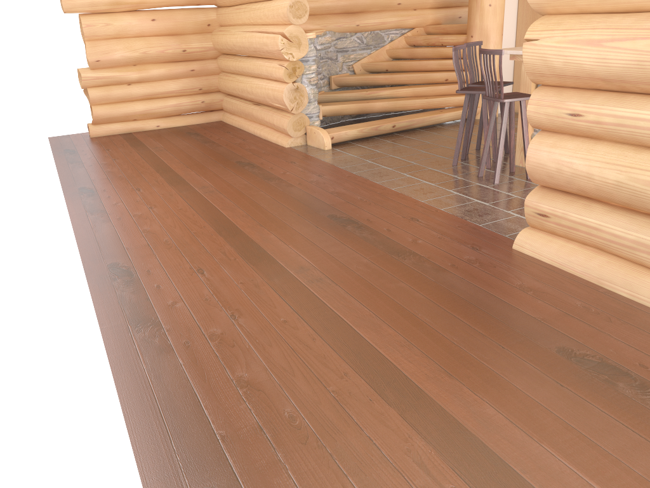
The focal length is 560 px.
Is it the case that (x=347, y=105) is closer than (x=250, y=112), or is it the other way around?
(x=347, y=105)

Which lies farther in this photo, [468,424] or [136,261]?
[136,261]

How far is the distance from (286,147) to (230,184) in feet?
6.11

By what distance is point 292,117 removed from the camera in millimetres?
7916

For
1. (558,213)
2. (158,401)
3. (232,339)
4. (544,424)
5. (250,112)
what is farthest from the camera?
(250,112)

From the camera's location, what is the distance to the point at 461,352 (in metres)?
3.01

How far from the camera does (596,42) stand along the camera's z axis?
11.0ft

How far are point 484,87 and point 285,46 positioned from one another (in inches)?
107

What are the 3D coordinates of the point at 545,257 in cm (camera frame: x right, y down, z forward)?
(157, 9, 400)

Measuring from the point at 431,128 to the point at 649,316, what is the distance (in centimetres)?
595

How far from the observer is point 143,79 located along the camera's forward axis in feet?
32.0

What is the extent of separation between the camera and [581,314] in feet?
10.9

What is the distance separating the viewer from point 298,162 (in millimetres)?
7187

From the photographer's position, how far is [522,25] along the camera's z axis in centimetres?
908

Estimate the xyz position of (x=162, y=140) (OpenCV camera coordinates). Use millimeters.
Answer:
(-2638, -1681, 9119)

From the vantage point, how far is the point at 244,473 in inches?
90.5

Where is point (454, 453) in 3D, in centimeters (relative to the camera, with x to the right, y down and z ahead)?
(54, 87, 234)

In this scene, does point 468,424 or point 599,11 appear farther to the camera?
point 599,11

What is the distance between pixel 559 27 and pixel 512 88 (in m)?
6.33

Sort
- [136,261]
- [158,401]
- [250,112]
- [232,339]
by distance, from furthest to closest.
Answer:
[250,112], [136,261], [232,339], [158,401]

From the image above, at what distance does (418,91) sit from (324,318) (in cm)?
645

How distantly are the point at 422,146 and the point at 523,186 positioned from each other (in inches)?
85.9

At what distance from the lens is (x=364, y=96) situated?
29.3ft
